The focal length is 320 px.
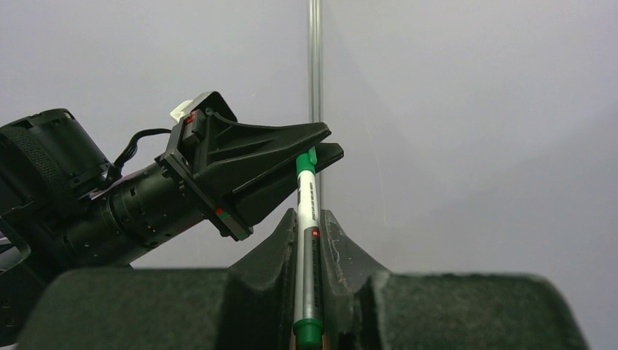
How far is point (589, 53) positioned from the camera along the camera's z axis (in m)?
0.531

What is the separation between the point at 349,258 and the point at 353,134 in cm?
80.8

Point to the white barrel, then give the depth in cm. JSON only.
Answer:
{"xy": [307, 240], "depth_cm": 12.4}

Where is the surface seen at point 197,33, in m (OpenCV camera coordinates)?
(-0.258, -0.324, 0.702)

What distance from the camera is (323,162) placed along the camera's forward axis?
0.209 m

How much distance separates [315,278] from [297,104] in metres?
0.828

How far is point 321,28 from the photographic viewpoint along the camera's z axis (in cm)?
89.9

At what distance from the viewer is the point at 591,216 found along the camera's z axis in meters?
0.557

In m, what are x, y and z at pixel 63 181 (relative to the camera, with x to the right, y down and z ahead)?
(-0.170, 0.002, 0.213)

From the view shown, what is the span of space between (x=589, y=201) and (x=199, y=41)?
33.12 inches

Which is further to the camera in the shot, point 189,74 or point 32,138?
point 189,74

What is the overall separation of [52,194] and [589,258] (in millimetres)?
780

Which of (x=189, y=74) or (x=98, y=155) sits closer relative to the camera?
(x=98, y=155)

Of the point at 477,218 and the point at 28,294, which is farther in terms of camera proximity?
the point at 477,218

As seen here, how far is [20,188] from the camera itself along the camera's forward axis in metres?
0.207

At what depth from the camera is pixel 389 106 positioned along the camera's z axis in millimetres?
793

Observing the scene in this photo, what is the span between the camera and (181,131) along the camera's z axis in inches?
9.21

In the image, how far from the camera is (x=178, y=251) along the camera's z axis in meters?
0.700
